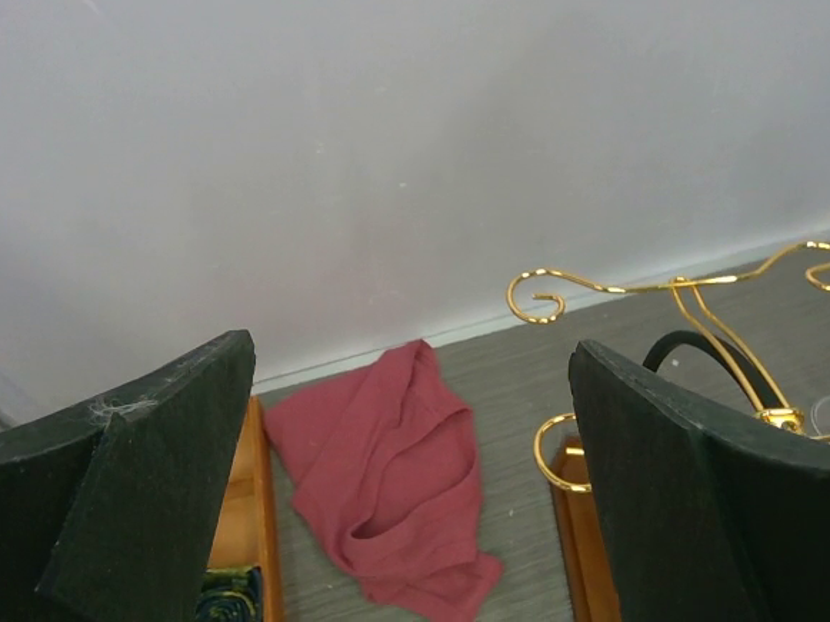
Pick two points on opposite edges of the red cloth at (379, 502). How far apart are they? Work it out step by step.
Actual size ≈ 17.1 cm
Edges: (311, 527), (478, 468)
Size in pixels = √((478 - 311)² + (527 - 468)²) = 177 px
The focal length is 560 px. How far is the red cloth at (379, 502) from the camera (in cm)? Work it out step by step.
Distance from the camera = focal length × actual size / size in pixels = 560 × 17.1 / 177 = 54.1 cm
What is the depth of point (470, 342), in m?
0.684
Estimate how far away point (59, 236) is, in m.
0.468
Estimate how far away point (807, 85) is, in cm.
56.7
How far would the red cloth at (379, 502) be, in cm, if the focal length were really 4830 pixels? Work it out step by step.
Distance from the camera = focal length × actual size / size in pixels = 4830 × 17.1 / 177 = 466.6 cm
